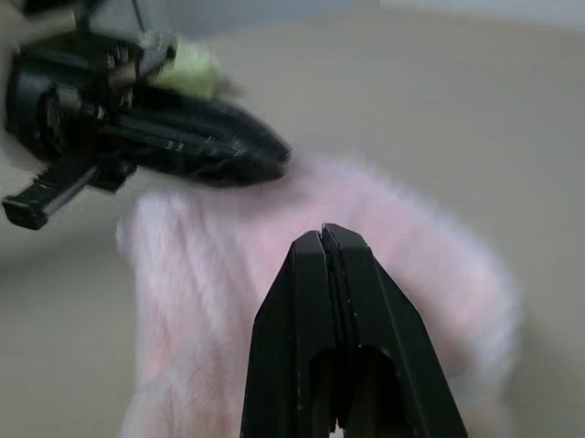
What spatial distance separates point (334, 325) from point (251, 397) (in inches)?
0.70

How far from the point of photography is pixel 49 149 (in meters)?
0.157

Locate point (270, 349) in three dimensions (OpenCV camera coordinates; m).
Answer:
(-0.003, 0.022, 0.061)

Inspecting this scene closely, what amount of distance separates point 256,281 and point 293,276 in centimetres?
6.4

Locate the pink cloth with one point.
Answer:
[202, 274]

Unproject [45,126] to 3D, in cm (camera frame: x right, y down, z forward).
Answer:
(-10.3, -3.8, 15.2)

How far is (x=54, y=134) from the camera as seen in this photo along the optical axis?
15.5 cm

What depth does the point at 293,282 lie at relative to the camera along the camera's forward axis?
7.0 centimetres

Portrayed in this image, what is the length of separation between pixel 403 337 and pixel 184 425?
0.064m

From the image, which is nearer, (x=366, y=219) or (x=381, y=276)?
(x=381, y=276)

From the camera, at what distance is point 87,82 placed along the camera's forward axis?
0.146m

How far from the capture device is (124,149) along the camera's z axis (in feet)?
0.526

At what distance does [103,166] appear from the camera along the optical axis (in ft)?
0.530

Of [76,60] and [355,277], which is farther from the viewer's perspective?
[76,60]

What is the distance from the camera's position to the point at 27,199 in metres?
0.138

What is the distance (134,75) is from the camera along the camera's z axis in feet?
0.540
